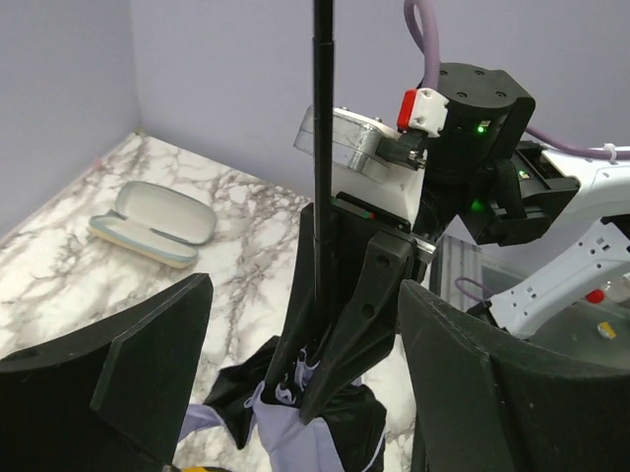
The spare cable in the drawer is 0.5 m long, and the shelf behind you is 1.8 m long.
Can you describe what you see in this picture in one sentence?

Another robot arm's black gripper is at a bunched black and lavender item beside a thin black pole, over a white marble-patterned surface with an open pale case on it.

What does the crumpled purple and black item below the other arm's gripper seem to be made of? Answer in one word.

Fabric

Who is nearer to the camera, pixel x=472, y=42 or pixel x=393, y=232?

pixel x=393, y=232

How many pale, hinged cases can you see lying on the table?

Just one case

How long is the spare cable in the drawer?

The spare cable is 0.5 m long.

